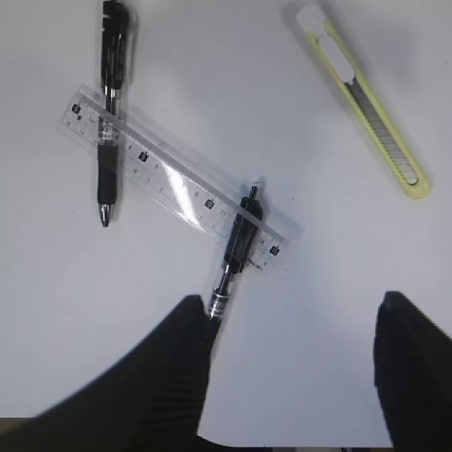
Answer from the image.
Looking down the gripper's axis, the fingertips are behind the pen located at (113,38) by 19.7 centimetres.
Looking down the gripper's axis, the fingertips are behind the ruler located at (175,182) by 17.3 centimetres.
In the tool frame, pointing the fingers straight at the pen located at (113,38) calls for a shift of 9.9 centimetres left and 5.1 centimetres up.
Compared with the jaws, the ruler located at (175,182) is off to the left.
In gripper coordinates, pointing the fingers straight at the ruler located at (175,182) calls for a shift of 6.7 centimetres left and 3.1 centimetres down.
